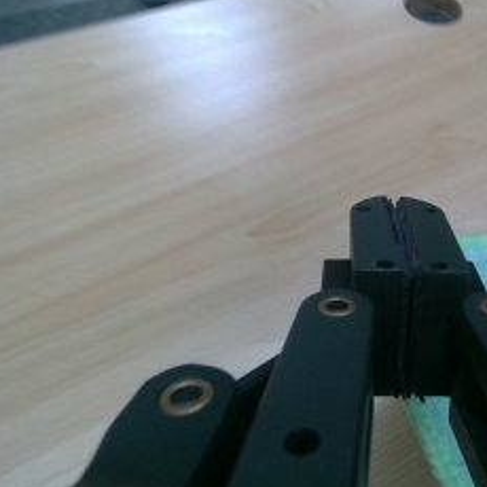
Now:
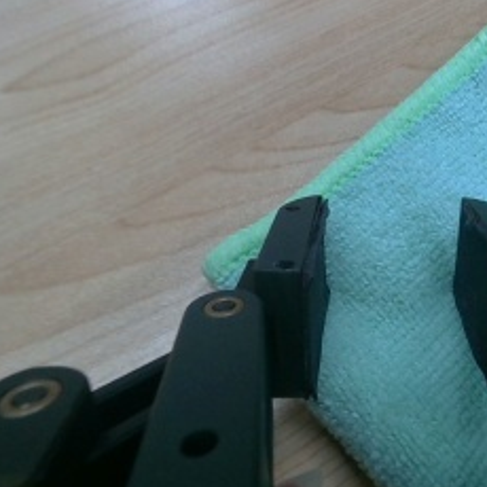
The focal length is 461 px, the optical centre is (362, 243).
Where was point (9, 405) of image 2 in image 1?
on the gripper
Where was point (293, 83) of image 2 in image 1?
hidden
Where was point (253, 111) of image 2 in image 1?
hidden
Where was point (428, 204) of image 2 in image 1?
hidden
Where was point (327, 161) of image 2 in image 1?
hidden
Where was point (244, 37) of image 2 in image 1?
hidden
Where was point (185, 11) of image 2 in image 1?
[337, 195]
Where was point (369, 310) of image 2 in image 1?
hidden
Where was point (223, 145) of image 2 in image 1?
hidden
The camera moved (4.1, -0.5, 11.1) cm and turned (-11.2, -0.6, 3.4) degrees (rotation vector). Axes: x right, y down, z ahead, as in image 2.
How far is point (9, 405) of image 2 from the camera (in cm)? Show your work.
Same point in image 1: it moves with the camera, so can't triangulate
Estimated depth ≈ 5.5 cm
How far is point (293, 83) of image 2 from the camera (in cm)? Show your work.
Same point in image 1: hidden, so can't triangulate
Estimated depth ≈ 13.6 cm
